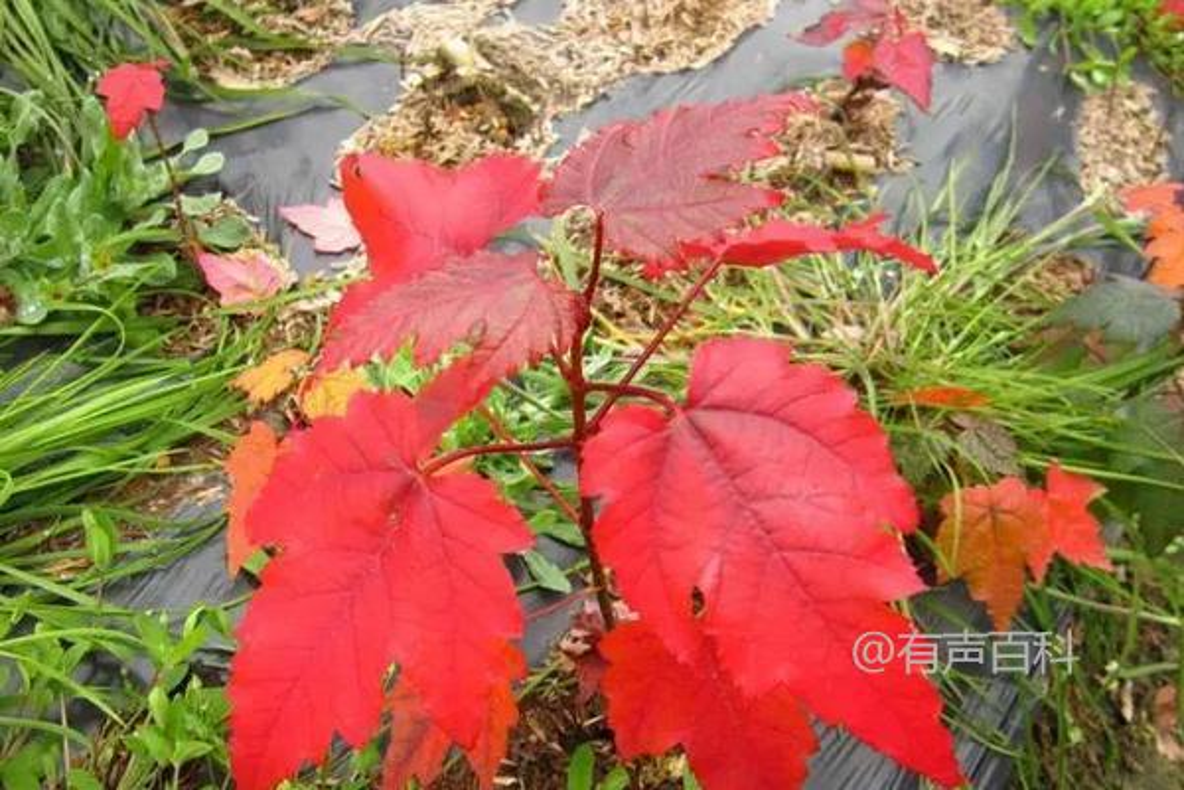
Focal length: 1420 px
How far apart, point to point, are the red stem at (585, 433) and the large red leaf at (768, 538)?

Best guess: 7.9cm.

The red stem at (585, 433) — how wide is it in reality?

Somewhere near 0.5cm.

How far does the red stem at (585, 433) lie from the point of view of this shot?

43.0cm, roughly.

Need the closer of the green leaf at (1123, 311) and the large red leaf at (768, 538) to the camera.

It looks like the large red leaf is nearer.

